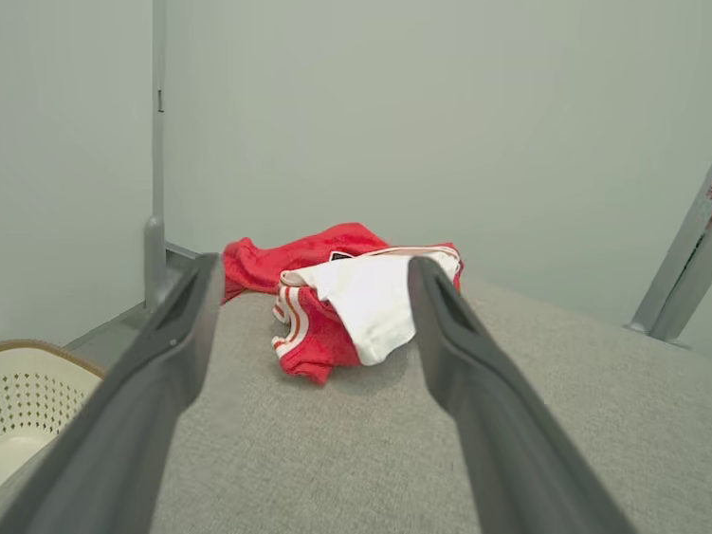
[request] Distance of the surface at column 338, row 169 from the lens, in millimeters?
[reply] Estimated at 872 mm.
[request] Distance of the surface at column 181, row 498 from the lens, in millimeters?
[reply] Estimated at 248 mm.
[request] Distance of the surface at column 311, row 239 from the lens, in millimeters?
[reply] Estimated at 508 mm.
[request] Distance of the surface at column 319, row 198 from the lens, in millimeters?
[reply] Estimated at 908 mm.
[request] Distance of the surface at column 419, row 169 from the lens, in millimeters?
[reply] Estimated at 825 mm.
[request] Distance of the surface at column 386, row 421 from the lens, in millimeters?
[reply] Estimated at 319 mm.
